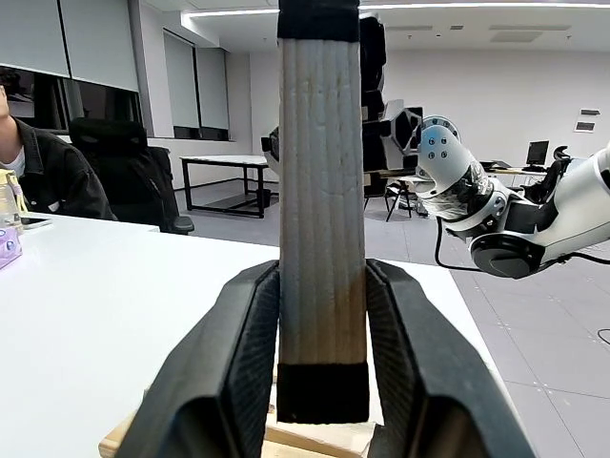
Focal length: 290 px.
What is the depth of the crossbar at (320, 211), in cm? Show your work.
Actual size ≈ 2.7 cm
Opposite edges: (280, 211), (363, 211)
Size in pixels = 363 − 280 = 83 px
Distance from the camera = focal length × actual size ÷ size in pixels = 290 × 2.7 ÷ 83 = 9.4 cm
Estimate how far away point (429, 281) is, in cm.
56.7
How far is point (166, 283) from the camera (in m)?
0.504
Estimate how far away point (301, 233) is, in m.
0.091
